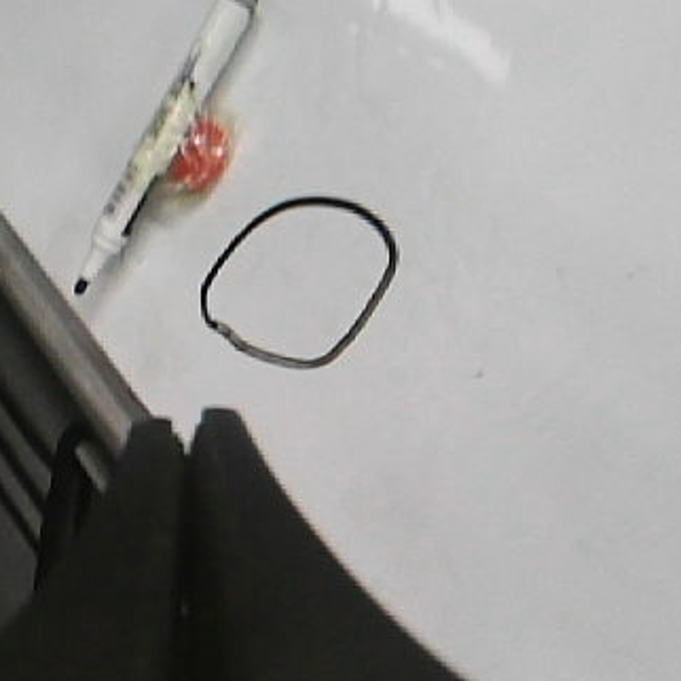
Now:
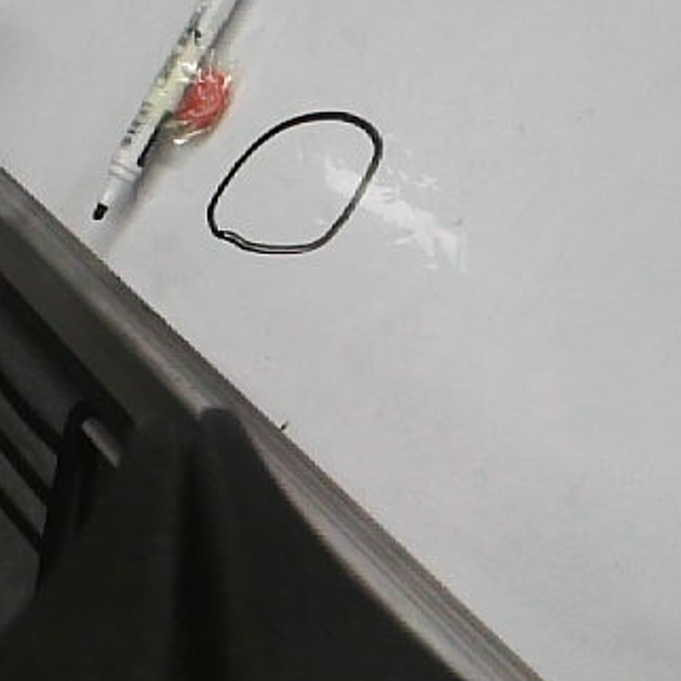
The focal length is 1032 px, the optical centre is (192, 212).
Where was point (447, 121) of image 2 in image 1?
[475, 243]
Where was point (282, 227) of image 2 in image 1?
[281, 332]
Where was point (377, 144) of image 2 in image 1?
[392, 253]
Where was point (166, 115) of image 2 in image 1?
[154, 179]
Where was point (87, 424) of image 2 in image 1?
[80, 448]
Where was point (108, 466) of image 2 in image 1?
[97, 492]
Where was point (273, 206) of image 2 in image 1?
[273, 303]
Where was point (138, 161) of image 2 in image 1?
[124, 232]
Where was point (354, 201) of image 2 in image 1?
[362, 319]
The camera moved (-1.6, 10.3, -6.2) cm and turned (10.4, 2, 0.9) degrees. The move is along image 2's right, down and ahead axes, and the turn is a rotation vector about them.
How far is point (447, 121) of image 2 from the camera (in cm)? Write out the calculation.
Match in image 1: (475, 243)
Lens distortion: small
Corrected for the turn = (475, 243) rotated by (-10.4, -2, -0.9) degrees = (444, 428)
Shift in y = 428 - 121 = 307 px
Pixels from centre = 428 - 212 = 216 px
Depth = (focal length × move down - pixels from centre × move ahead) / shift = (1032 × 10.3 - 216 × (-6.2)) / 307 = (10629.6 - (-1339.2)) / 307 = 11968.8 / 307 = 39.0 cm
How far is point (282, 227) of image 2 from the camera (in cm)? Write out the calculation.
Match in image 1: (281, 332)
Lens distortion: small
Corrected for the turn = (281, 332) rotated by (-10.4, -2, -0.9) degrees = (251, 526)
Shift in y = 526 - 227 = 299 px
Pixels from centre = 526 - 212 = 314 px
Depth = (focal length × move down - pixels from centre × move ahead) / shift = (1032 × 10.3 - 314 × (-6.2)) / 299 = (10629.6 - (-1946.8)) / 299 = 12576.4 / 299 = 42.1 cm
